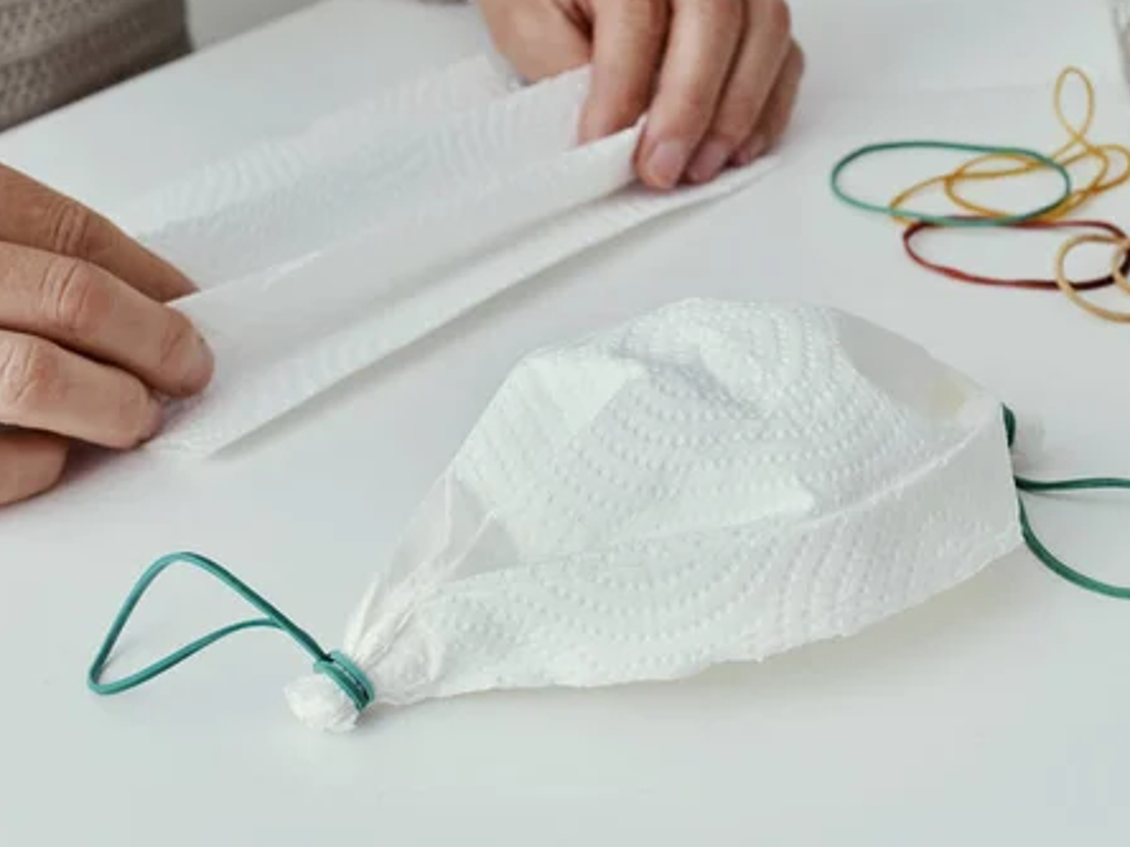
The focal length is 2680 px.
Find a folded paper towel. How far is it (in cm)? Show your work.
Pixel: (385, 235)
Edge pixels: (192, 316), (772, 164)
Size in the image = sqrt((772 - 192)^2 + (316 - 164)^2) = 600 px
Actual size: about 18.7 cm
Depth = focal length * actual size / size in the image = 2680 * 18.7 / 600 = 83.5 cm
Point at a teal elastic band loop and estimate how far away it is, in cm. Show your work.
Pixel: (220, 634)
Edge pixels: (113, 621), (370, 680)
Size in the image = sqrt((370 - 113)^2 + (680 - 621)^2) = 264 px
Actual size: about 6.3 cm
Depth = focal length * actual size / size in the image = 2680 * 6.3 / 264 = 64.0 cm
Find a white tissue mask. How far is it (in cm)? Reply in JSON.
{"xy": [678, 515], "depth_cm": 65.2}
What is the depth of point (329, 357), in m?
0.78
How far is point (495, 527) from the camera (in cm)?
65.9
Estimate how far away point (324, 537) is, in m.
0.71
